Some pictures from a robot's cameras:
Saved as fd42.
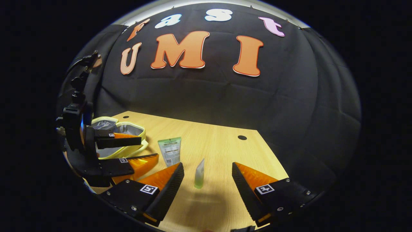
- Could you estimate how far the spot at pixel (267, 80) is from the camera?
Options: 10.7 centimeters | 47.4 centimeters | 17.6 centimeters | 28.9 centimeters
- 47.4 centimeters
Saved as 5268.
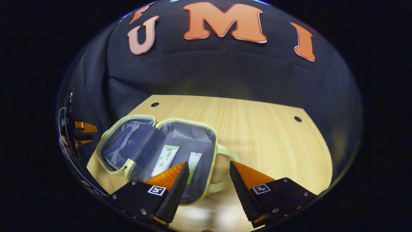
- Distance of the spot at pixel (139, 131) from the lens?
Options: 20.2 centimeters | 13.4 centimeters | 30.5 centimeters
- 30.5 centimeters
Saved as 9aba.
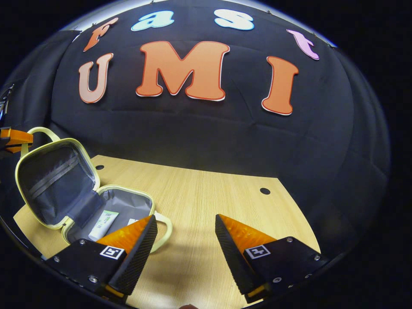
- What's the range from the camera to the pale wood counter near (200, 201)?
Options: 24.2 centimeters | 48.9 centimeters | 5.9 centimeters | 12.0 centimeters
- 48.9 centimeters
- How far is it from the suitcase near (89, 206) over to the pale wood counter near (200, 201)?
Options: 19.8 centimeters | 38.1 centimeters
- 38.1 centimeters
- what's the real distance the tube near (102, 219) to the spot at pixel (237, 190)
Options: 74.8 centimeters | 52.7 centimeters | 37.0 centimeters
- 52.7 centimeters
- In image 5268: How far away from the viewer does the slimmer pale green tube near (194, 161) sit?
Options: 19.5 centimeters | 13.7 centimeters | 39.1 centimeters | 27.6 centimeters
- 27.6 centimeters
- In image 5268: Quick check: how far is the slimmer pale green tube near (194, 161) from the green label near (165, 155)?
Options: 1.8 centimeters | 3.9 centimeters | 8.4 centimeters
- 8.4 centimeters
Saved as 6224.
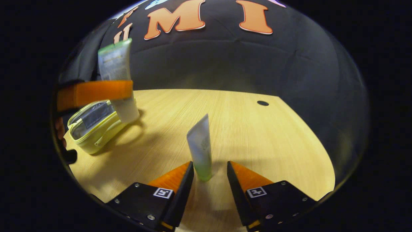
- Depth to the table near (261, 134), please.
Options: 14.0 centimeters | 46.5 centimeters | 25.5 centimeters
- 25.5 centimeters
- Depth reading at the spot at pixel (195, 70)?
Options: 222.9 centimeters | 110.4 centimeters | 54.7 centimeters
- 54.7 centimeters
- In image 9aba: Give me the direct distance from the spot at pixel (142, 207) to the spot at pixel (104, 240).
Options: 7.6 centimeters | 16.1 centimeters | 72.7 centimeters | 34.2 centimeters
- 34.2 centimeters
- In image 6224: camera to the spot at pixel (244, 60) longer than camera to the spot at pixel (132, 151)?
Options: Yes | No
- Yes
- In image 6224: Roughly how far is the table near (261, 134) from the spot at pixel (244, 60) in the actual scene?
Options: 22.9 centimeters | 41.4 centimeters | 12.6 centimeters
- 41.4 centimeters
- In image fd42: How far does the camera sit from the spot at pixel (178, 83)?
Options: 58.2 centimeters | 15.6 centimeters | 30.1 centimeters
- 58.2 centimeters
